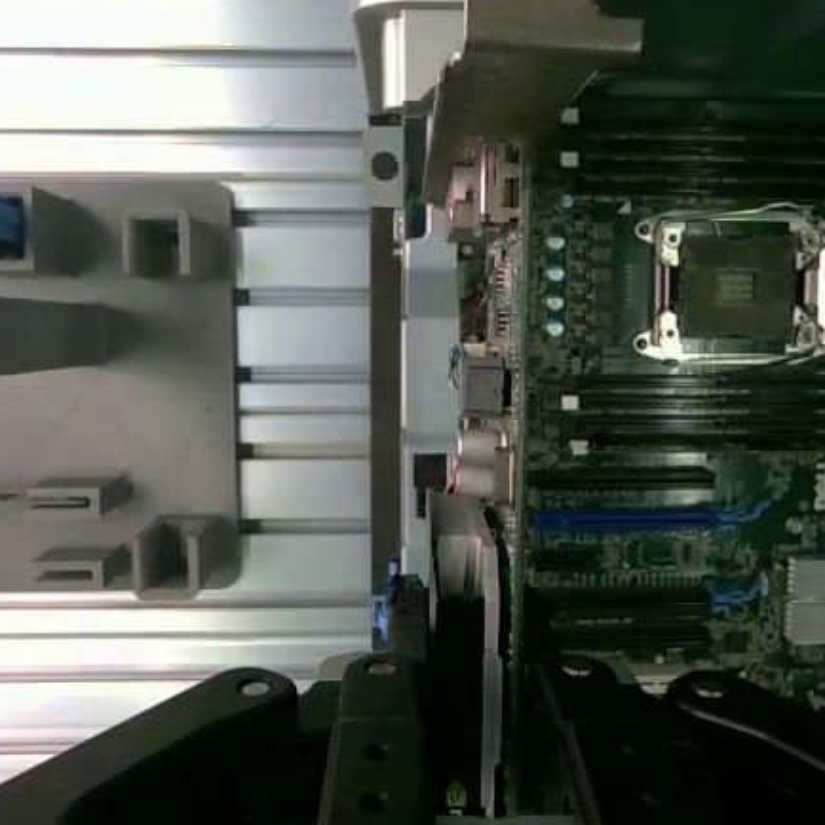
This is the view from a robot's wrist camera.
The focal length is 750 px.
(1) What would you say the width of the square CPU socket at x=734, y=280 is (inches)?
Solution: 2.3 in
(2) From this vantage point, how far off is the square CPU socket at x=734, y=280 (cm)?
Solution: 36.9 cm
